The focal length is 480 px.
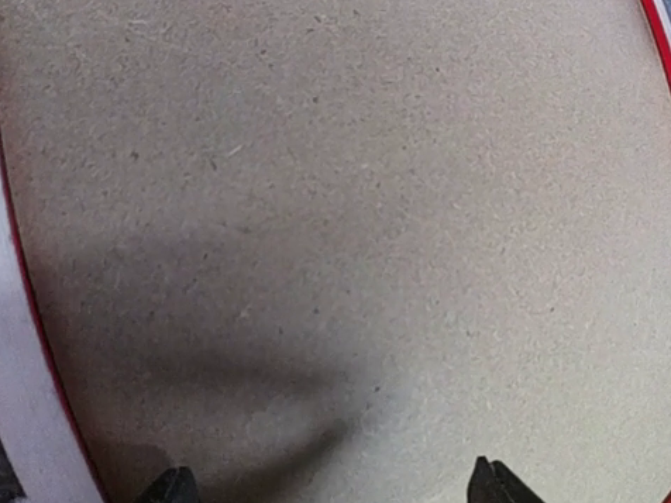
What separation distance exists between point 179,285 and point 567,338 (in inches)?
5.20

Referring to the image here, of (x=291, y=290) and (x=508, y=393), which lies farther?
(x=508, y=393)

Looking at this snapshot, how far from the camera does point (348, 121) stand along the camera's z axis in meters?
0.121

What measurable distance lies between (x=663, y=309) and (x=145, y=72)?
234 mm

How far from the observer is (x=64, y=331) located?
9.0cm

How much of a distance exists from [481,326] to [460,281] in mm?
16

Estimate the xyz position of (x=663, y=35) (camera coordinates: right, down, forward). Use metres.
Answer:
(0.187, -0.120, 0.211)

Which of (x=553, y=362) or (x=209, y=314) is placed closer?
(x=209, y=314)

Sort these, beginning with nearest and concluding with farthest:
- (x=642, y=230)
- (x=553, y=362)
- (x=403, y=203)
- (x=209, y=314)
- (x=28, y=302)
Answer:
(x=28, y=302) → (x=209, y=314) → (x=403, y=203) → (x=553, y=362) → (x=642, y=230)

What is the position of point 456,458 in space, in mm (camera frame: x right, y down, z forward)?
(37, 63, 135)

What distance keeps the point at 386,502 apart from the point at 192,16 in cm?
13.8

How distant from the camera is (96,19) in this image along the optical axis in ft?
0.304

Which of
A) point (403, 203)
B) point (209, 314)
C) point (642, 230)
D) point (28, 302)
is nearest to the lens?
point (28, 302)

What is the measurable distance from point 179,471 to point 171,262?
0.044 metres

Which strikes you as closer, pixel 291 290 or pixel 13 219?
pixel 13 219

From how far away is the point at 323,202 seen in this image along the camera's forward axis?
11.8cm

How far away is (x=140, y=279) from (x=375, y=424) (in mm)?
70

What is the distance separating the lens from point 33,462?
0.271 feet

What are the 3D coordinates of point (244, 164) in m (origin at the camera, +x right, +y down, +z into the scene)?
(-0.021, -0.020, 0.109)

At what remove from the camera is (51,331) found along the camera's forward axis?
0.290 ft

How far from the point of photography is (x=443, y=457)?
0.133m

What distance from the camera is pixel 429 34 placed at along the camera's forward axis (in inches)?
5.30

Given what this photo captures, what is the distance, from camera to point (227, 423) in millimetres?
105
